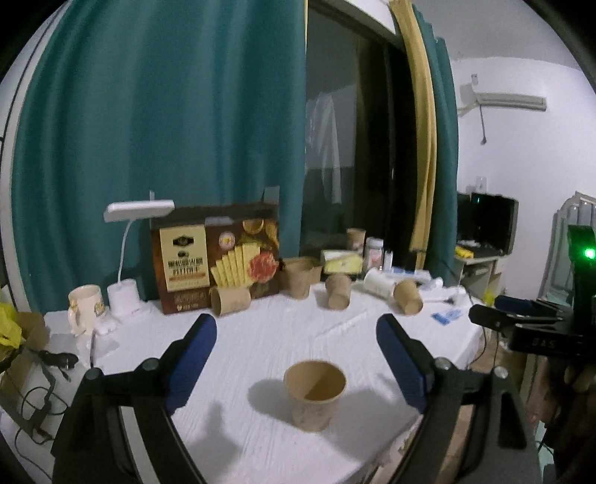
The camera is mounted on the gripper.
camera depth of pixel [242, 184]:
65.9 centimetres
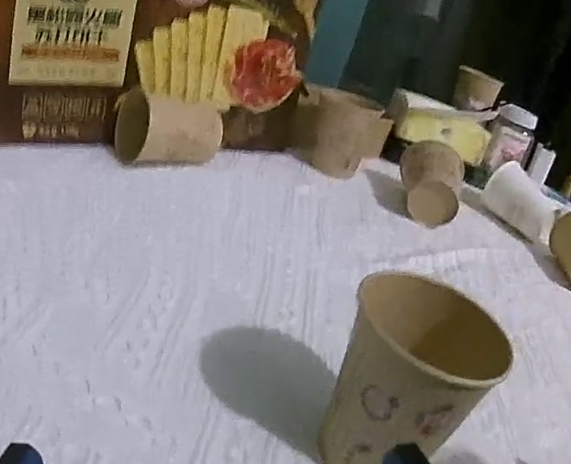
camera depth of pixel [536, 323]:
42.3 centimetres
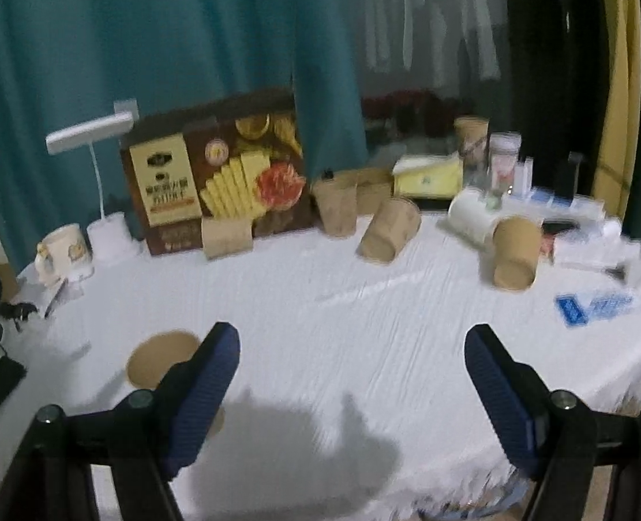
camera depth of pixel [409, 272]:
47.0 centimetres
